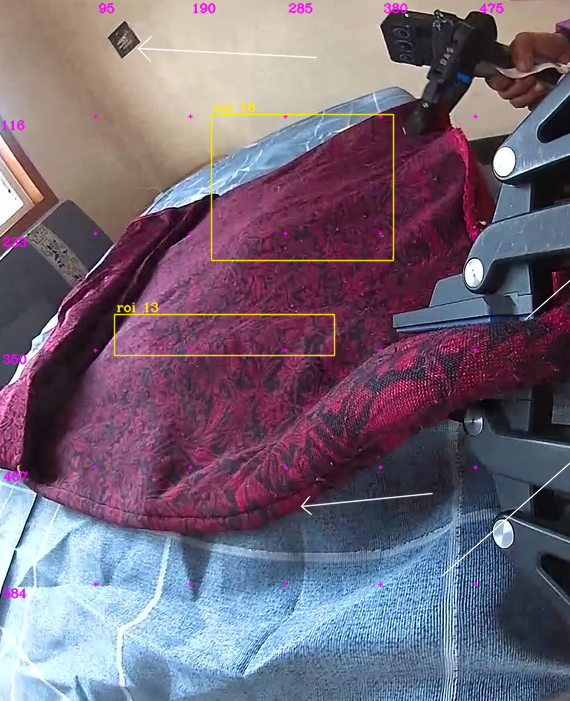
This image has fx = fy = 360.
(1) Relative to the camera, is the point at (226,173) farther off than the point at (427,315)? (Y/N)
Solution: Y
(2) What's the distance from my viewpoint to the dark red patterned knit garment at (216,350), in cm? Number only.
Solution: 20.7
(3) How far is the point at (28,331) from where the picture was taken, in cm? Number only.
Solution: 110.5
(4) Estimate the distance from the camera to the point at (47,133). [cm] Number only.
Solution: 140.1
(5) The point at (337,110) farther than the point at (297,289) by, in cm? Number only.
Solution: 46.8
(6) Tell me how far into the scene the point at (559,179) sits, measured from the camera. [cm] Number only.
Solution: 5.4
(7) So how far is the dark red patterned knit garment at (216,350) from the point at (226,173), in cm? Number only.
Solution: 60.6
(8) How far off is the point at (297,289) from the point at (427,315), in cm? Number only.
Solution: 11.9
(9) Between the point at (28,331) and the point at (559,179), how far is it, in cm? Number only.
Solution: 145.8
